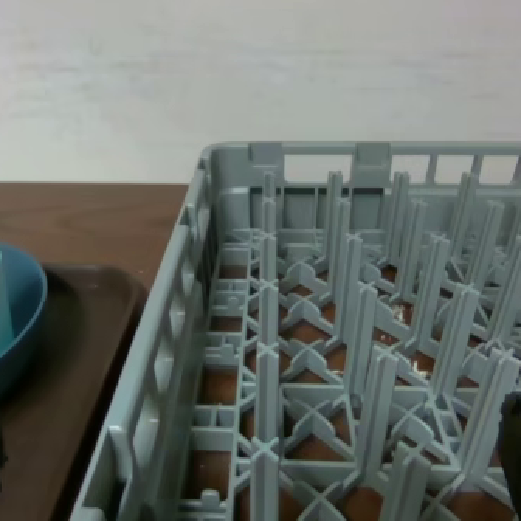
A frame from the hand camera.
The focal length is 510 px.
<question>How far off are the gripper fingertips from the brown tray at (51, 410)? (in centimetres) No need to be exact.</question>
<answer>approx. 26 cm</answer>
